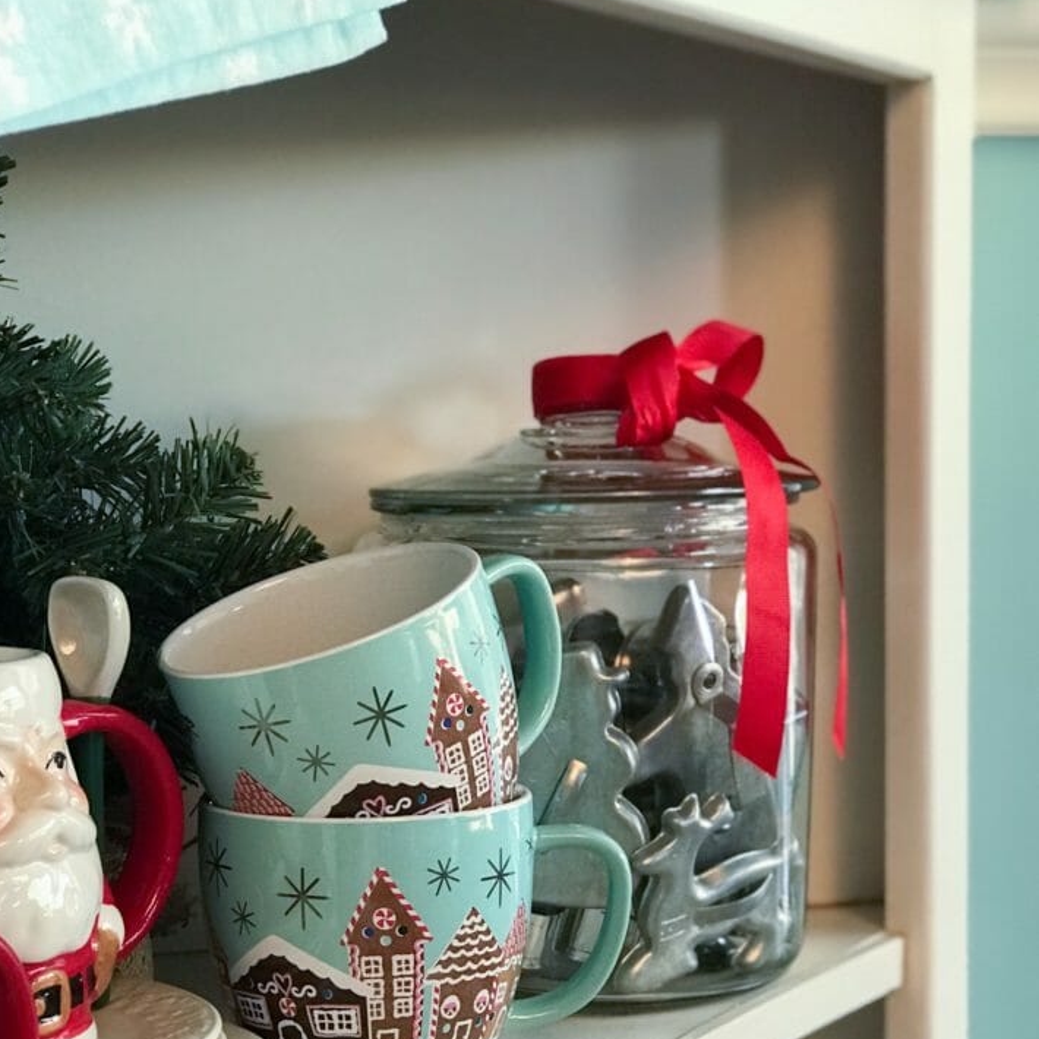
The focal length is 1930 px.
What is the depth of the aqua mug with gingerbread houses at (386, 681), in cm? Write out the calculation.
Edges: (160, 668), (561, 668)
Real size across the line of sight ~ 12.1 cm
Apparent size = 561 - 160 = 401 px
Distance from the camera = focal length * real size / apparent size = 1930 * 12.1 / 401 = 58.2 cm
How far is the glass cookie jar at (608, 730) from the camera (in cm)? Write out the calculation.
Edges: (608, 414), (608, 1006)
Real size across the line of sight ~ 22.8 cm
Apparent size = 1006 - 414 = 592 px
Distance from the camera = focal length * real size / apparent size = 1930 * 22.8 / 592 = 74.3 cm
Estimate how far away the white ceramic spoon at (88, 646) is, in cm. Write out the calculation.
Edges: (88, 576), (88, 701)
Real size across the line of sight ~ 3.7 cm
Apparent size = 701 - 576 = 125 px
Distance from the camera = focal length * real size / apparent size = 1930 * 3.7 / 125 = 57.1 cm
